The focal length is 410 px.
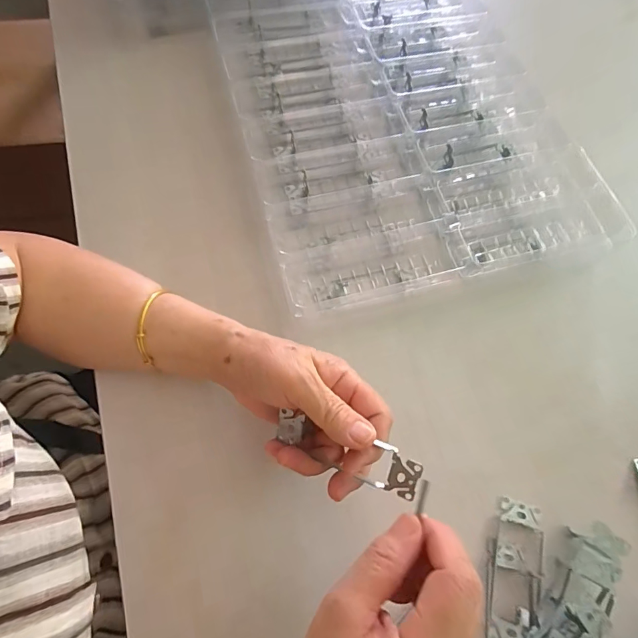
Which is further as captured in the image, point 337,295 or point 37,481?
point 337,295

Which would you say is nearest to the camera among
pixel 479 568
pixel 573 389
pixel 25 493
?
pixel 25 493

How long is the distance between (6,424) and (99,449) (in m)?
0.209

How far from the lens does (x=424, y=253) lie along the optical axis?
401mm

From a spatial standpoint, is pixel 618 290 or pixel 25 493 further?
pixel 618 290

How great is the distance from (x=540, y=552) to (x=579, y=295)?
24.0cm

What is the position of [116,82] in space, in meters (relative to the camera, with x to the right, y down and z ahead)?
(-0.276, -0.322, 0.533)

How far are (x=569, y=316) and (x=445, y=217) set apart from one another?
157 mm

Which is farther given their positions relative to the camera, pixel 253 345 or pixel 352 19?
pixel 352 19

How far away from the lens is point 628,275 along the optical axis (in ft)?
1.426

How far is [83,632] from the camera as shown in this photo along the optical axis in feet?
0.789

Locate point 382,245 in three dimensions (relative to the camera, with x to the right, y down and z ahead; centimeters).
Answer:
(6.0, -7.1, 39.9)

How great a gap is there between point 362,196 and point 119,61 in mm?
392

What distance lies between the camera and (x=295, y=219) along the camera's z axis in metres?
0.401

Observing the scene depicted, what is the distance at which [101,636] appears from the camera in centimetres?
34.3

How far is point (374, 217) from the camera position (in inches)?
16.22

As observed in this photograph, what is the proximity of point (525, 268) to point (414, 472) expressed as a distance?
0.253 meters

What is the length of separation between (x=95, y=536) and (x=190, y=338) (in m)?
0.200

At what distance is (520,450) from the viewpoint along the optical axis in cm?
37.7

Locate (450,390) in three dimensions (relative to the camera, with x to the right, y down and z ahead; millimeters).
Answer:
(123, 67, 394)

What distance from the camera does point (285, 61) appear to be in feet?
1.550

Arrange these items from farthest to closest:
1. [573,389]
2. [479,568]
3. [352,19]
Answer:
[352,19] → [573,389] → [479,568]

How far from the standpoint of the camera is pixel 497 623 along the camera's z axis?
322 millimetres
